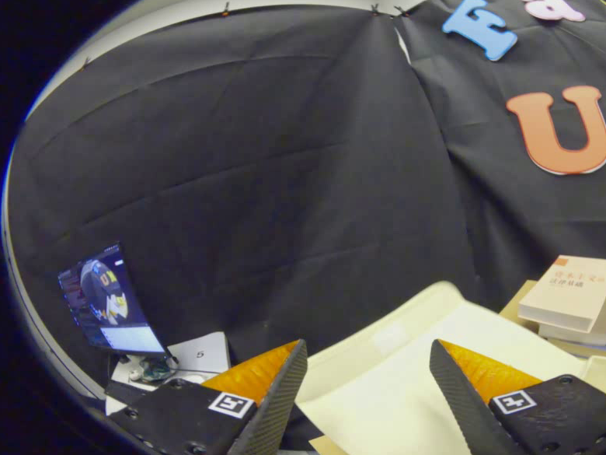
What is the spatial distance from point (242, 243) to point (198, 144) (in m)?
0.37

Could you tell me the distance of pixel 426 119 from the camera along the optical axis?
745mm

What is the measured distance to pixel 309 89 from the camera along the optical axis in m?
0.69

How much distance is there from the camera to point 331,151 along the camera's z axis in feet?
2.39

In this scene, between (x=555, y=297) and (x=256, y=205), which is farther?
(x=256, y=205)

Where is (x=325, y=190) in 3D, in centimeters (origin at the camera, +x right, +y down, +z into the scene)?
(6.6, -12.5, 74.4)

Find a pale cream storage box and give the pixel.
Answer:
[407, 383]

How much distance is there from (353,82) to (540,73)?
0.64 meters

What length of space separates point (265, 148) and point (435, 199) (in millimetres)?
590

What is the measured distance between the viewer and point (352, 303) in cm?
78.0

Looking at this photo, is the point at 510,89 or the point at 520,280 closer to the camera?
the point at 510,89

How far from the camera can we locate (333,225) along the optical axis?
75.6 cm

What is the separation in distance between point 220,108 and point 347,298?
800mm

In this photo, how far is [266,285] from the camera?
768 millimetres

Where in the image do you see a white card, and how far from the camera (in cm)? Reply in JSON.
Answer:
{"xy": [201, 352], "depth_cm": 68.7}

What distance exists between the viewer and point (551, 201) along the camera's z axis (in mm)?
467

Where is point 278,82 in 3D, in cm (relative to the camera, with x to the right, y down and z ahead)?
(-11.7, -51.9, 67.1)

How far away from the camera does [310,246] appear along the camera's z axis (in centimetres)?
76.1

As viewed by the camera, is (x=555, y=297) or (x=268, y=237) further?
(x=268, y=237)

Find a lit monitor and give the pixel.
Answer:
(108,302)
